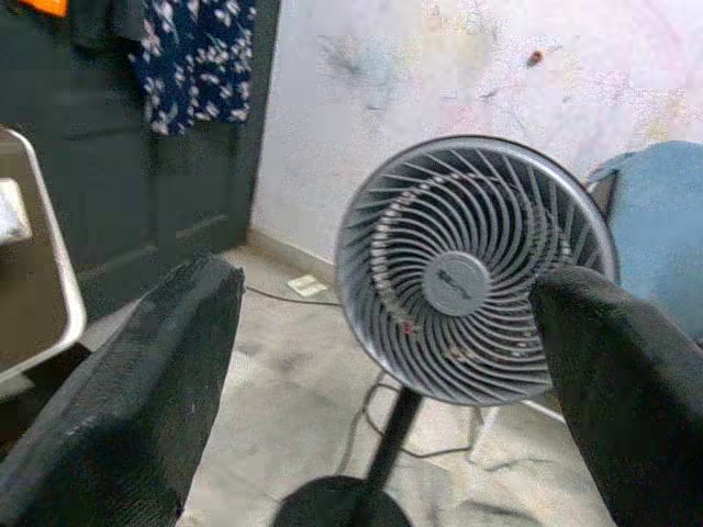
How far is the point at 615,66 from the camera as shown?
102.0 centimetres

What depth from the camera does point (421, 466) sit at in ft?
3.266

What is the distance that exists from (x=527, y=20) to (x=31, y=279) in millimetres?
1140

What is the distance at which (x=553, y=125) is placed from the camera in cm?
111.2

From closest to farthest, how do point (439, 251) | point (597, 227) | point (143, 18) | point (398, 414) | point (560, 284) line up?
point (560, 284) < point (597, 227) < point (439, 251) < point (398, 414) < point (143, 18)

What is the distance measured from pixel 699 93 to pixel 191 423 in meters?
1.269

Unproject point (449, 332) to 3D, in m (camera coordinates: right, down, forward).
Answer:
(0.097, 0.067, 0.430)

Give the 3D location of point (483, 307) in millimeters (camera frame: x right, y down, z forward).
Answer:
(124, 42, 409)

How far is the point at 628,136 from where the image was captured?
1.055 meters

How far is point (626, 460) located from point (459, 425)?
1.135 metres

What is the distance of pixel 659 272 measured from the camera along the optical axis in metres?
0.927

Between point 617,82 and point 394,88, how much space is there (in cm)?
54.4

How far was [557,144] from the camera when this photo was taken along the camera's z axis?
1121 mm

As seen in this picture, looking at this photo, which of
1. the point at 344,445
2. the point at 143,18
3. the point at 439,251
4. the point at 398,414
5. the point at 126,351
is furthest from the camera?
the point at 344,445

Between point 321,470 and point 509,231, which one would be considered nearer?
point 509,231

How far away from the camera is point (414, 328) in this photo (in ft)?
1.475

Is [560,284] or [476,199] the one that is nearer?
[560,284]

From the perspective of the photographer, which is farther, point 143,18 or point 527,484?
point 527,484

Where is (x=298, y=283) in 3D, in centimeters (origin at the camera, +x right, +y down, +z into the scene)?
(-16.6, 7.0, 147.1)

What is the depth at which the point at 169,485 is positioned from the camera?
6.7 centimetres

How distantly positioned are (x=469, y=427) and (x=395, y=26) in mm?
1060

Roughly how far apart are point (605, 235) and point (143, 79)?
895 millimetres

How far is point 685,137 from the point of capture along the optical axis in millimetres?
1012
